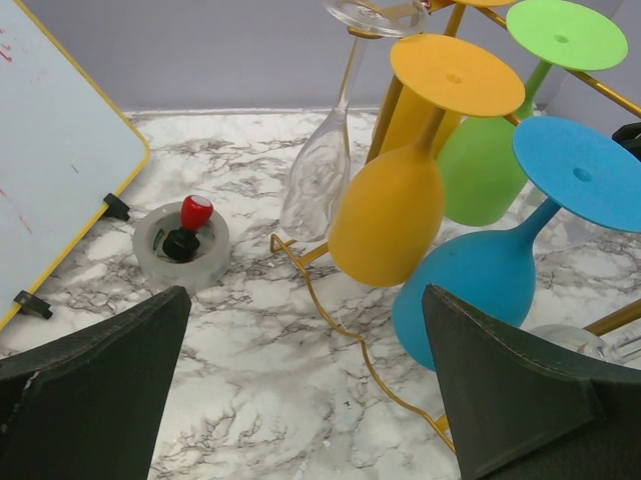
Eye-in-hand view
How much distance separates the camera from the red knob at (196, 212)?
Close to 45.3 cm.
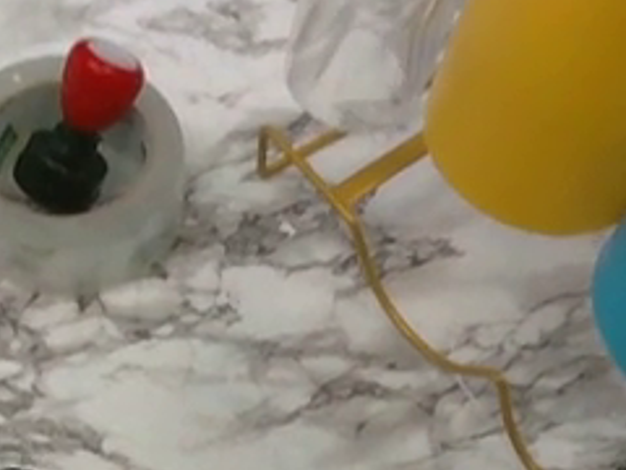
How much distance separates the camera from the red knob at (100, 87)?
Close to 45.6 cm.
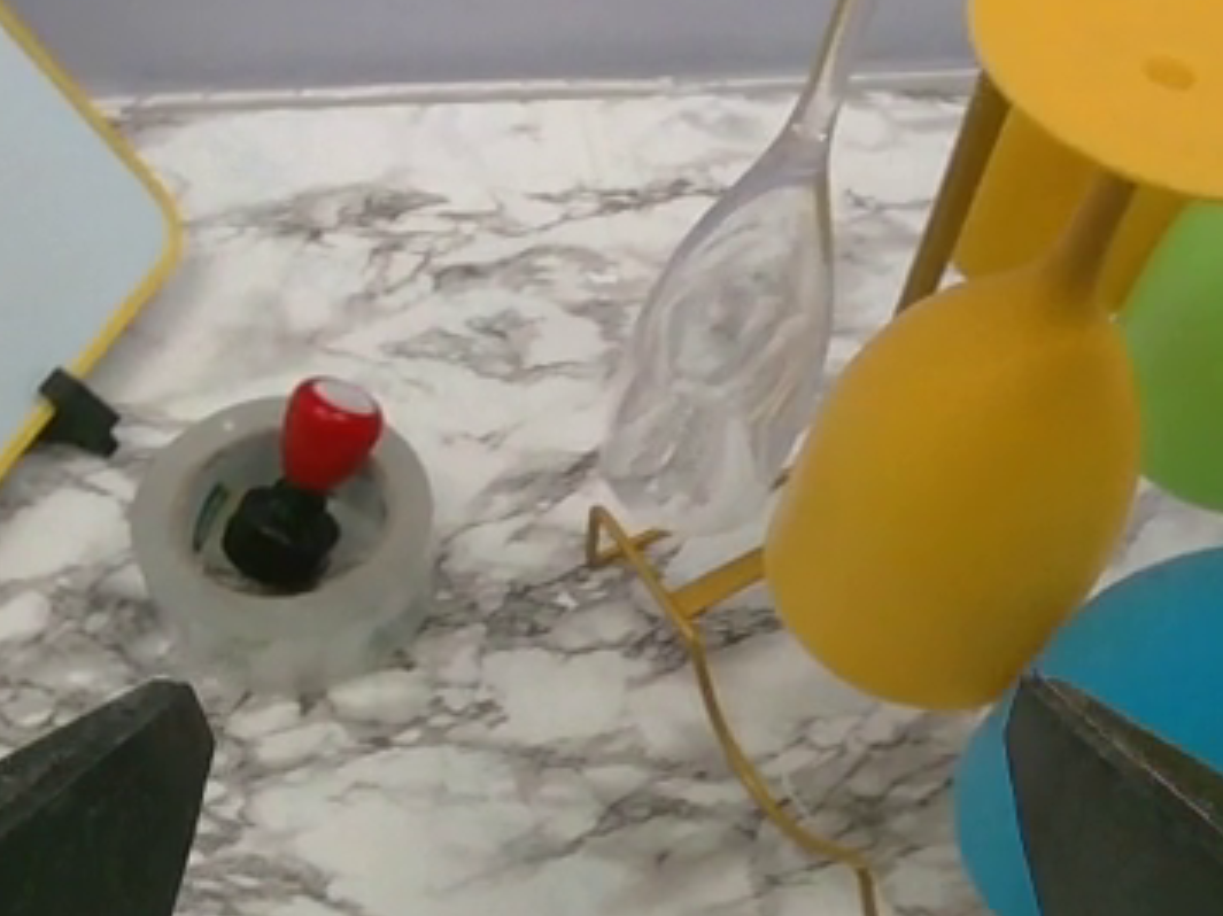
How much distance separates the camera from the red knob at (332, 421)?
Close to 48.7 cm.
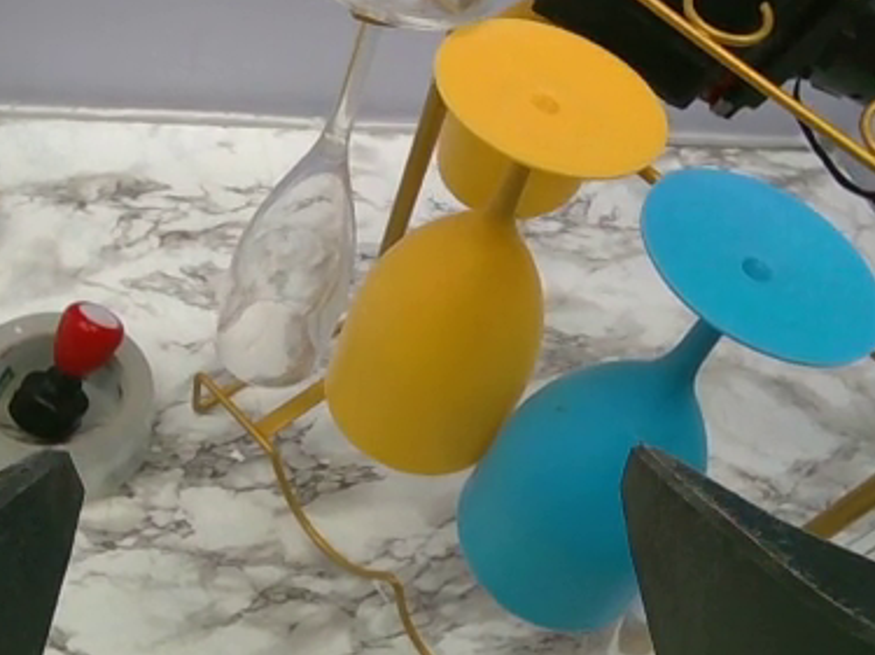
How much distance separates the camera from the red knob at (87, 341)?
Close to 50.2 cm.
